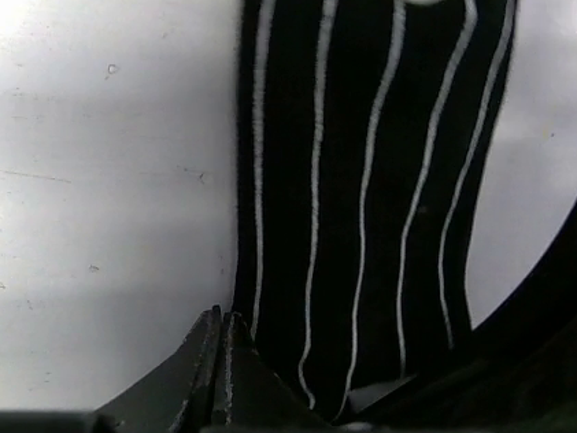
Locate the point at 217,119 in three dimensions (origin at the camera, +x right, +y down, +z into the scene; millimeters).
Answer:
(-18, -24, 136)

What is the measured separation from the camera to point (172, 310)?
5.65 inches

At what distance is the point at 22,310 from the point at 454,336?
13.7 cm

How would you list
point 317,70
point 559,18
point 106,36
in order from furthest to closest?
point 559,18 → point 317,70 → point 106,36

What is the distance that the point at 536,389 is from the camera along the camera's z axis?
0.11 metres

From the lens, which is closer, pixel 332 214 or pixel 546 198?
pixel 332 214

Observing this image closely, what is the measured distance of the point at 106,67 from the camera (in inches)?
4.81

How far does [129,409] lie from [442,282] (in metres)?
0.13

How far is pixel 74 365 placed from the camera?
135 mm

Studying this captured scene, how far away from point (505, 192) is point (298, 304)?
8.2 cm

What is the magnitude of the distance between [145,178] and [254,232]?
0.03 meters

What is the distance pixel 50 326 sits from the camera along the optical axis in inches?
5.13

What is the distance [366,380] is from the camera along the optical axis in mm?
170

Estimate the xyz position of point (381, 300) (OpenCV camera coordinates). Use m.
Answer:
(0.029, 0.026, 0.168)

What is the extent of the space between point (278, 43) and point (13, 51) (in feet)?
0.20

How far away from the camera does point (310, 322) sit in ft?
0.52

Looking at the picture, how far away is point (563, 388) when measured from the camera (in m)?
0.10

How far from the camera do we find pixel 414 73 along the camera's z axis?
15.6 centimetres

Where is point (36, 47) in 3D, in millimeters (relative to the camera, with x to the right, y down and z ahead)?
(-55, -37, 115)

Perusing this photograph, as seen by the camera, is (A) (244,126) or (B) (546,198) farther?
(B) (546,198)

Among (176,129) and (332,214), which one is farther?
(332,214)

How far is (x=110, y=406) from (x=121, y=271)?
0.06 m

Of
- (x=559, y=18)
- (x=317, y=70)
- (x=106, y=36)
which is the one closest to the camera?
(x=106, y=36)
